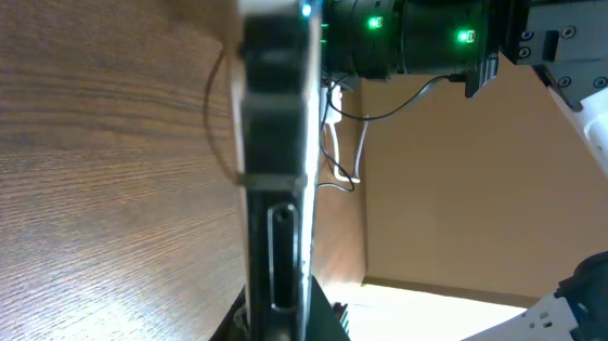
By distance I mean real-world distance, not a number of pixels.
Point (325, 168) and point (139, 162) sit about 41 cm from each other.
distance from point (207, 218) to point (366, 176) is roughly 71 cm
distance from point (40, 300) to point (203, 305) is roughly 13 cm
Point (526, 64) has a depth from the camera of 22 cm.
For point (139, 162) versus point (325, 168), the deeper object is point (325, 168).
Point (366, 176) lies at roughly 95 cm from the camera.
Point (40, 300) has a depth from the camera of 16 cm.
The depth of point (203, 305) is 28 cm.
